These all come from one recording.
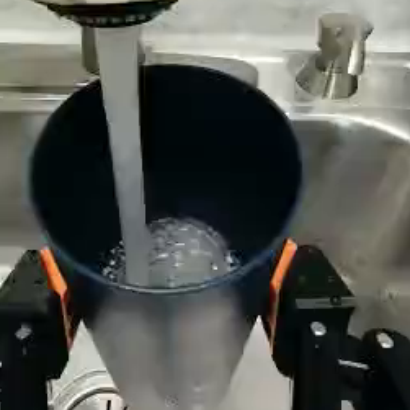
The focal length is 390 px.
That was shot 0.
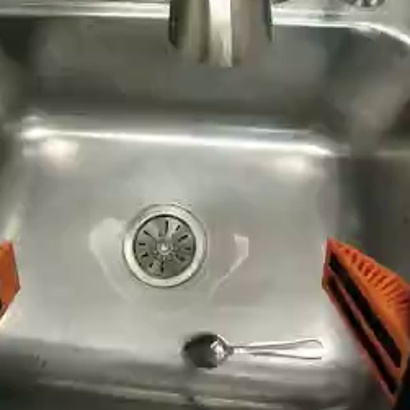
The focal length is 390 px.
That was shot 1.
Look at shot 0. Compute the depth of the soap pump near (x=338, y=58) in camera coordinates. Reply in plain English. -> Estimated at 32.7 centimetres.
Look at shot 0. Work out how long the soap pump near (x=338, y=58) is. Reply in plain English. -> around 7.3 centimetres
